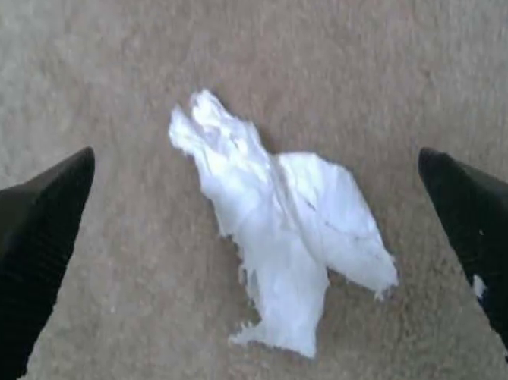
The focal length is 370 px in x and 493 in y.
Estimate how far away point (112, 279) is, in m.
0.182
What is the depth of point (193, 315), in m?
0.175
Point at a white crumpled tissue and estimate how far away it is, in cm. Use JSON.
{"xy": [280, 225], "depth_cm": 16.2}
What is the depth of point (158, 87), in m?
0.192
